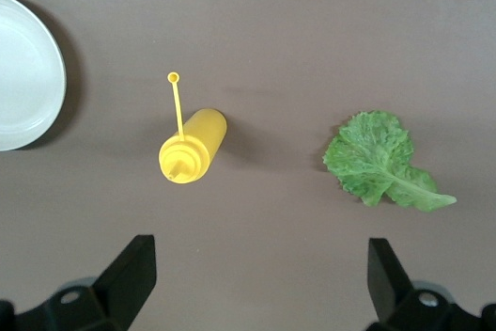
<question>If this image were split down the middle into two tiles, which tile would lack the lettuce, right or left? Return JSON.</question>
<answer>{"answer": "left"}</answer>
<question>After rotating this photo by 180 degrees, is the yellow squeeze bottle at column 187, row 153 to the right or left of the lettuce? Return JSON.</question>
<answer>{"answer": "right"}</answer>
